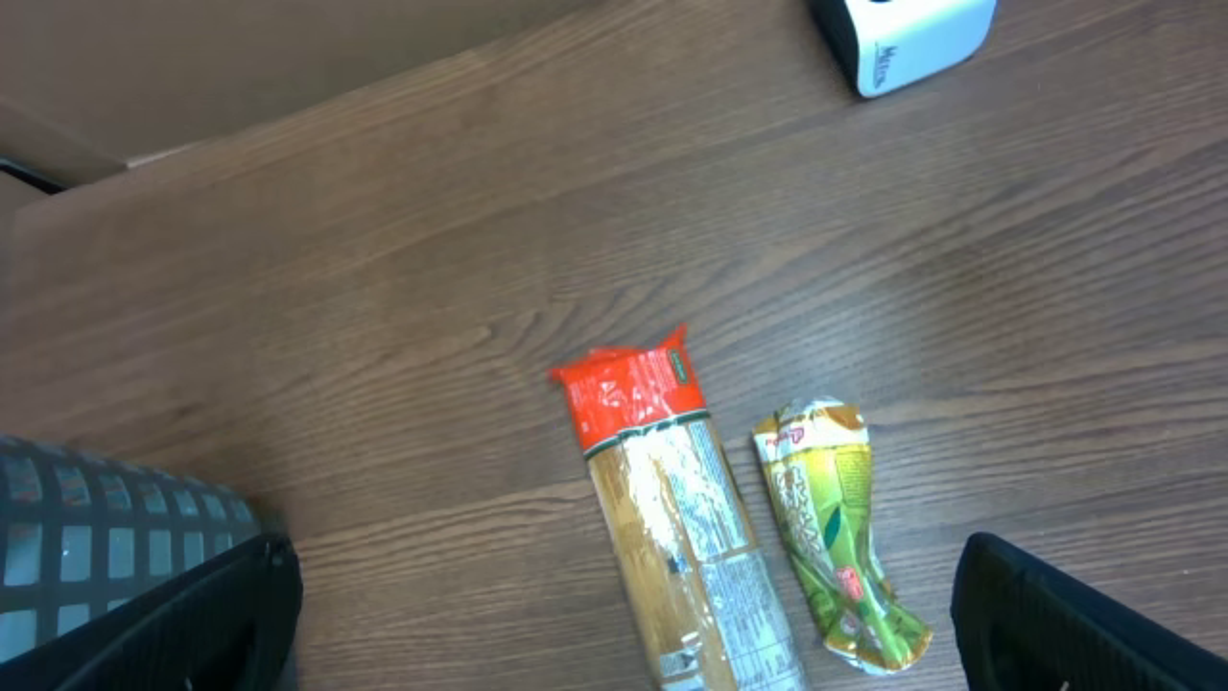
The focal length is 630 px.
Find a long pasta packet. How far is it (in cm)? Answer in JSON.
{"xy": [705, 603], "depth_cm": 33.5}
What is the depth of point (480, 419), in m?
0.438
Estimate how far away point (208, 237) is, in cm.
54.6
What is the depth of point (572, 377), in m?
0.398
